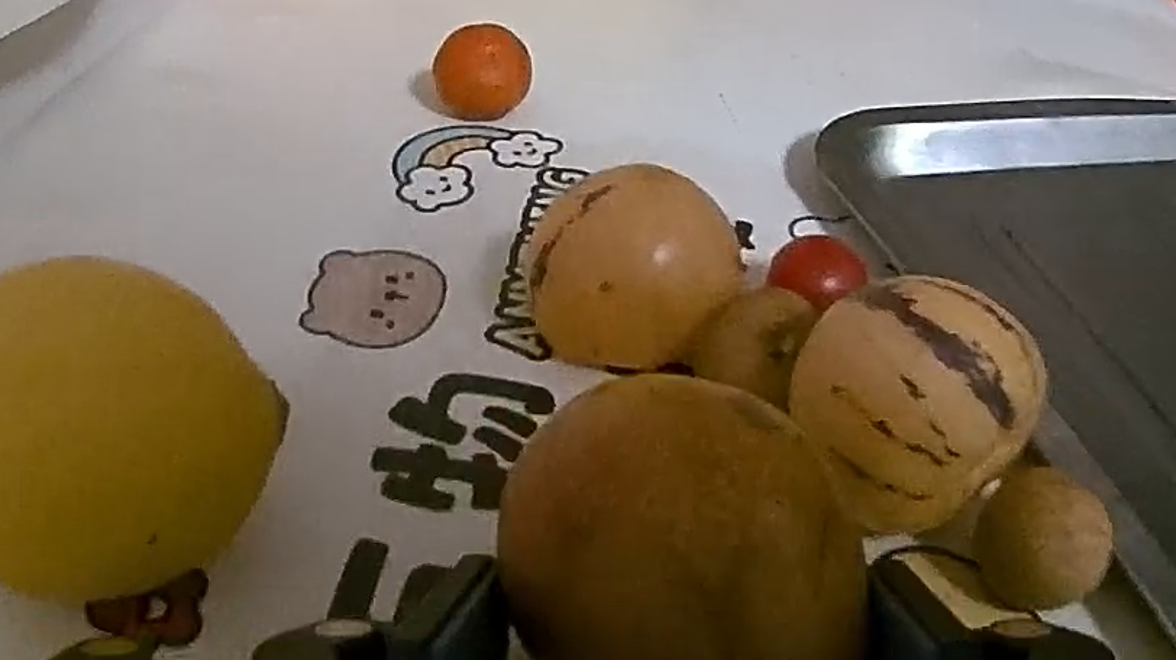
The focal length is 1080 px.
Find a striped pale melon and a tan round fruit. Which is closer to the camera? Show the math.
Striped pale melon: pixel (917, 387), depth ≈ 18.0 cm
Tan round fruit: pixel (675, 549), depth ≈ 12.5 cm
Depths: 12.5 < 18.0
Answer: tan round fruit
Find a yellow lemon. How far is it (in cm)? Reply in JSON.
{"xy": [89, 432], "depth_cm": 13.8}
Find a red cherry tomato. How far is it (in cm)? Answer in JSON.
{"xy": [813, 255], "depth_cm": 25.1}
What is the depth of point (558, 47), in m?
0.378
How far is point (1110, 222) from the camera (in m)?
0.328
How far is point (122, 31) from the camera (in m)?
0.329
